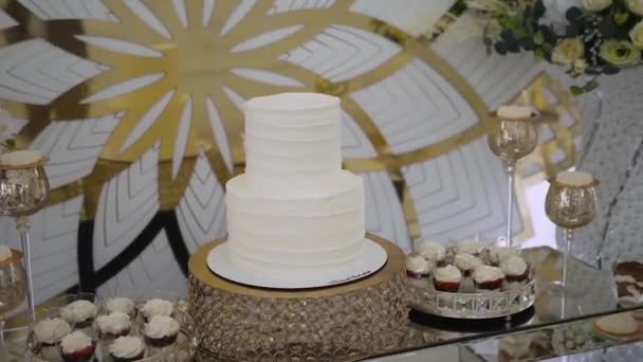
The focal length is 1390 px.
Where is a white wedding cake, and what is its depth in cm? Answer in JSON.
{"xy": [294, 191], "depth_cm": 216.6}
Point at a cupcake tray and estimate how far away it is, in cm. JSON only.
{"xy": [472, 300], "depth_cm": 233.5}
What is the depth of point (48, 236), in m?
2.56
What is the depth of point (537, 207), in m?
2.95
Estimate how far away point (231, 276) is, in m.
2.19
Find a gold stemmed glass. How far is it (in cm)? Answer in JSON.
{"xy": [513, 146], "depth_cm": 263.5}
